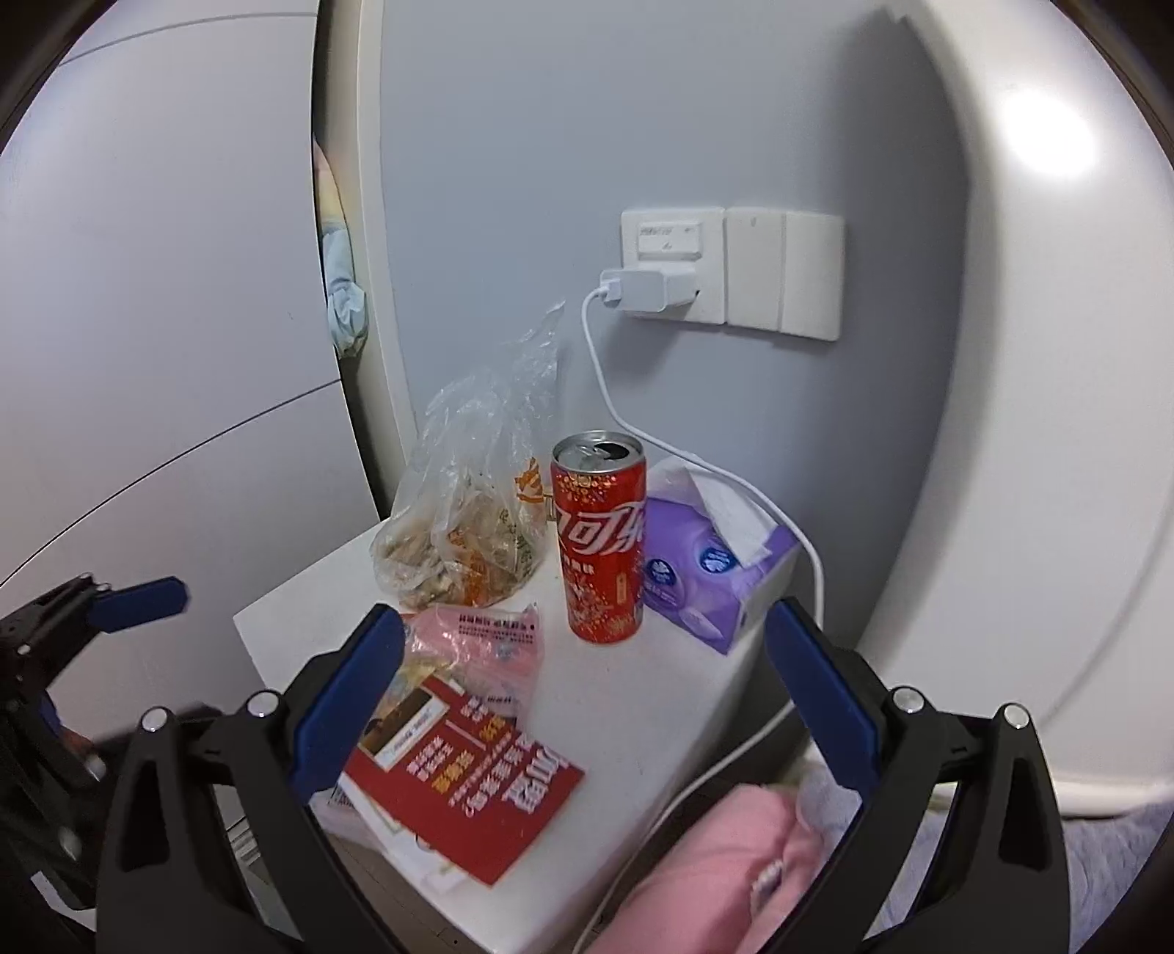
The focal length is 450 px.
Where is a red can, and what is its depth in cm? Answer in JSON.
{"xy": [596, 468], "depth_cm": 24.1}
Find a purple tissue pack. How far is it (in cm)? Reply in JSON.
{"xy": [695, 581], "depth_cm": 28.7}
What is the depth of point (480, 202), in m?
0.371
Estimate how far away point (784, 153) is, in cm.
21.8
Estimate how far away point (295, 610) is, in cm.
34.1
